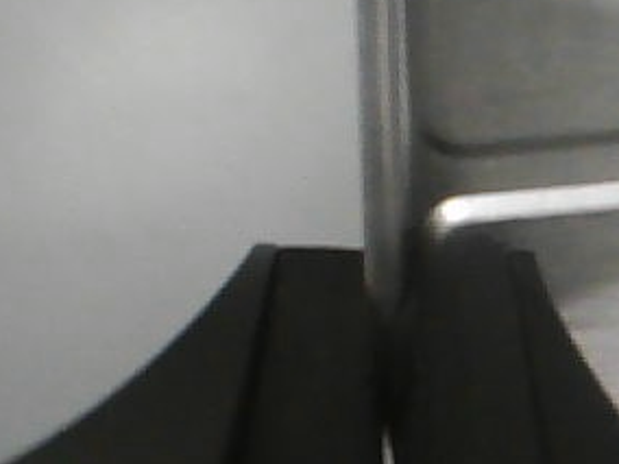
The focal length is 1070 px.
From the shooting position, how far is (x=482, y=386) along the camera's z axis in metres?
0.094

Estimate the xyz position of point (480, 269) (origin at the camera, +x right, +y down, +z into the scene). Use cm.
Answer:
(1.8, 0.4, 11.5)

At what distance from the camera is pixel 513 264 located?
0.117 m

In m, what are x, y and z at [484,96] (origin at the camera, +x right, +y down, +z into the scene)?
(0.024, -0.018, 0.145)

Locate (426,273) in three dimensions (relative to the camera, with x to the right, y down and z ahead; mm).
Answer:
(12, 4, 116)

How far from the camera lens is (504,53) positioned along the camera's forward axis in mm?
143

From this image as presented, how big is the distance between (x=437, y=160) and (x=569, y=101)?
0.85 inches

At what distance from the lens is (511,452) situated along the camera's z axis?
3.37 inches

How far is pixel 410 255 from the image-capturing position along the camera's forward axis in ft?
0.399

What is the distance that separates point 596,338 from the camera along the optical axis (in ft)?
0.556

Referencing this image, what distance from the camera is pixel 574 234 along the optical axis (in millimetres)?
150

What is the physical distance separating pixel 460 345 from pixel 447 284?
12 mm

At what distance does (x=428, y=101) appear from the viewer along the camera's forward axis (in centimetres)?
14.3

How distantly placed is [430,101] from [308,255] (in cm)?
3.4

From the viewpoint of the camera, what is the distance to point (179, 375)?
0.093m

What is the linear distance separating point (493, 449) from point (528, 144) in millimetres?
71
